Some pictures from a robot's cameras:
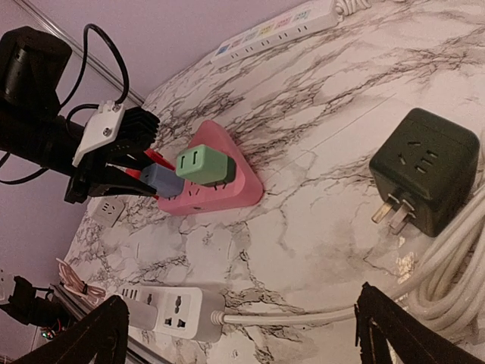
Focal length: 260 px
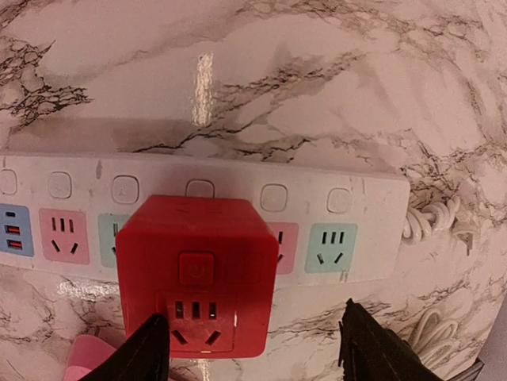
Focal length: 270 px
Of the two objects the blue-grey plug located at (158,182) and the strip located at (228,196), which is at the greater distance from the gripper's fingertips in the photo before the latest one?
the blue-grey plug
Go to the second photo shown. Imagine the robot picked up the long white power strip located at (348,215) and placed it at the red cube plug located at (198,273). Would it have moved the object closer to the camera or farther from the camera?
closer
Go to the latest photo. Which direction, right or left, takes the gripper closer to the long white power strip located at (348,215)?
right
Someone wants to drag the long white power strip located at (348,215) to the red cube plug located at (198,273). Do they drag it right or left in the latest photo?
left
